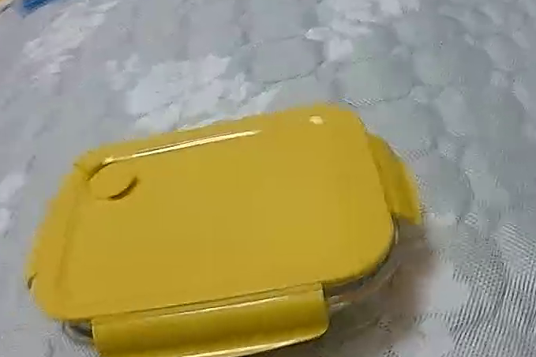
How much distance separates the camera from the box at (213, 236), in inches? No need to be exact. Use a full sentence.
The camera is separated from the box at (213, 236) by 12 inches.
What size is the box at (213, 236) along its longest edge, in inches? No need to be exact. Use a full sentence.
In real life, the box at (213, 236) is about 9 inches long.
